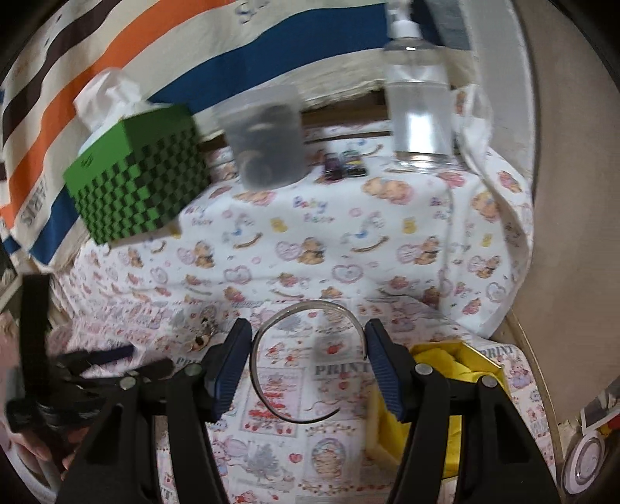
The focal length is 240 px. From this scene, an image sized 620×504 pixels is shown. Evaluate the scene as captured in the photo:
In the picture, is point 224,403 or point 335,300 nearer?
point 224,403

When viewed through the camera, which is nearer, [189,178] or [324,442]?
[324,442]

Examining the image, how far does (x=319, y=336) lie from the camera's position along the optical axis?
246mm

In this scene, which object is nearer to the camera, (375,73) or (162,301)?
(375,73)

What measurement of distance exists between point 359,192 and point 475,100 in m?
0.164

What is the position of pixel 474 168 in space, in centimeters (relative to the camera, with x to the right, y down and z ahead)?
(16.5, -9.2, 17.9)

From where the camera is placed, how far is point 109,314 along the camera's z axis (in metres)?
0.343

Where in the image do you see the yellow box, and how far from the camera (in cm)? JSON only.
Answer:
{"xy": [445, 360], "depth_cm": 16.3}

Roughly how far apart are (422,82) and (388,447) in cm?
31.0

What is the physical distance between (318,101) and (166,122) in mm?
183

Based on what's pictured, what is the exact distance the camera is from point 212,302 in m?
0.319

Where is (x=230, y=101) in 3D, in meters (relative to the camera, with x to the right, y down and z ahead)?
(-0.074, -0.152, 0.180)

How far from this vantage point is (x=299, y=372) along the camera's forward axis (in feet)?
0.699

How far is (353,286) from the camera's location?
28.1 centimetres

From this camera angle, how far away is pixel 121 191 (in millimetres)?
195

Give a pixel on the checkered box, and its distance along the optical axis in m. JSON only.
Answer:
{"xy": [140, 174], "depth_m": 0.183}

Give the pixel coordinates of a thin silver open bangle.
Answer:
(271,321)

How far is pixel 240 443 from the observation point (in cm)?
15.7

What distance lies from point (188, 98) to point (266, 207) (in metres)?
0.208

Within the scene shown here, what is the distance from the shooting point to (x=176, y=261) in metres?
0.279
